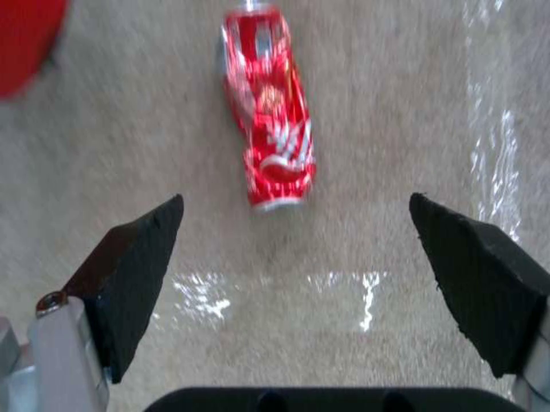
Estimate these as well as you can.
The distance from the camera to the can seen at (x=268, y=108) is 22.7 centimetres.
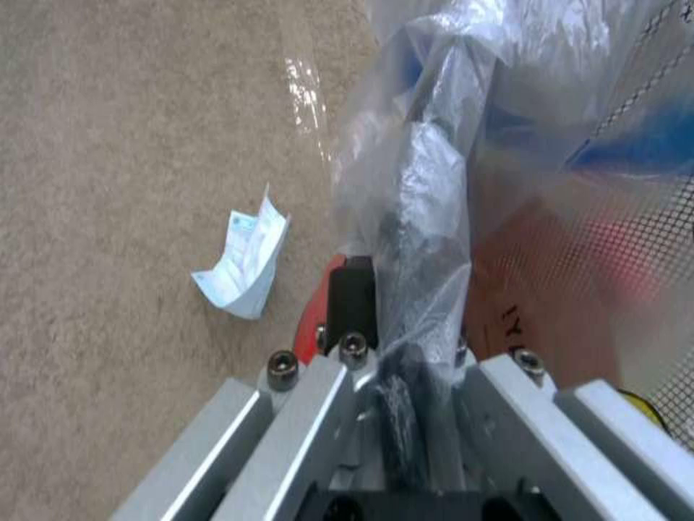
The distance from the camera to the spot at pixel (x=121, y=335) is 37.8 centimetres.
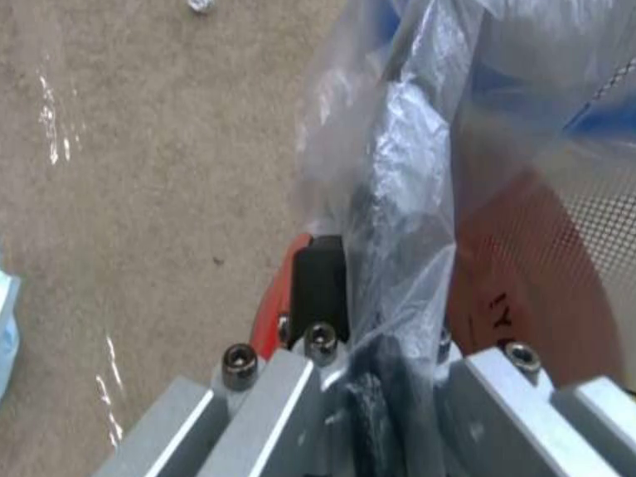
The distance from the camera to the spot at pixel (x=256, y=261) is 45.3 centimetres.
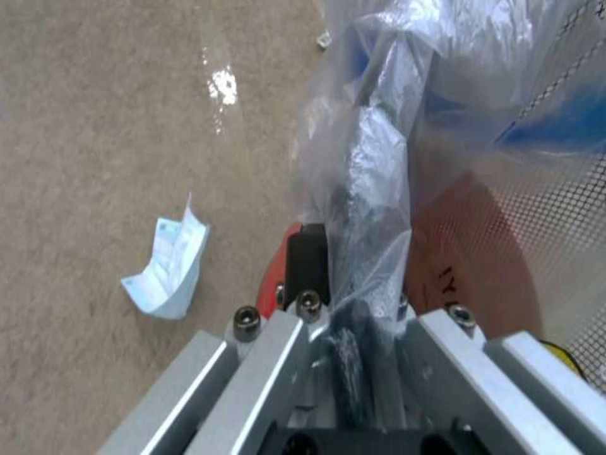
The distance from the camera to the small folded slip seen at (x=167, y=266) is 38.4 centimetres.
